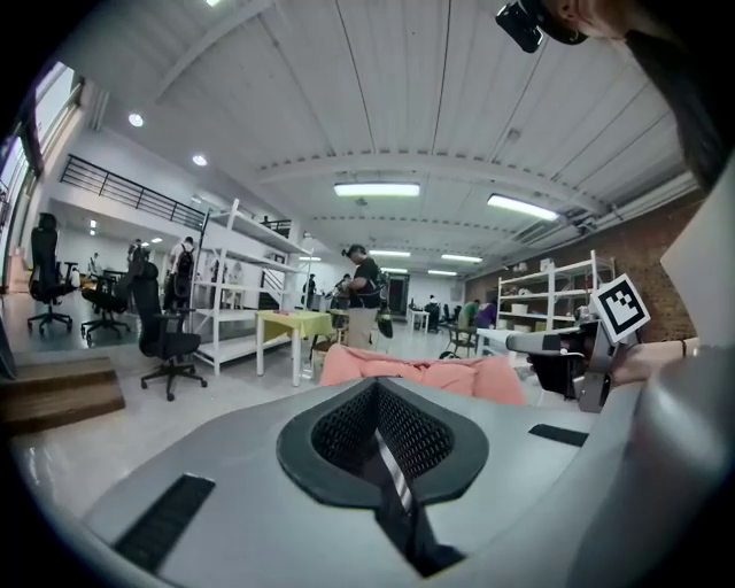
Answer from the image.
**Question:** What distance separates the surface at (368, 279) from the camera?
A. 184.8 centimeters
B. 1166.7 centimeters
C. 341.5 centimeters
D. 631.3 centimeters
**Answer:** A.

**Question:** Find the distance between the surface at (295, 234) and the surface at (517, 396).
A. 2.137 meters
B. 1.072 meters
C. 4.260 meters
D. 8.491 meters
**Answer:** C.

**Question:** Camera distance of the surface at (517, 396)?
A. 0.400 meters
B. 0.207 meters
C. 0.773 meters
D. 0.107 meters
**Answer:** A.

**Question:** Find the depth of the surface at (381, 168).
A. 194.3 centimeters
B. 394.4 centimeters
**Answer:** A.

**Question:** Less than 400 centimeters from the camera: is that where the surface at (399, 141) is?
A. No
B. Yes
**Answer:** B.

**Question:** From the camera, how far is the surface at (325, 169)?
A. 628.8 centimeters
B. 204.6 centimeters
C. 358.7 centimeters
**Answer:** B.

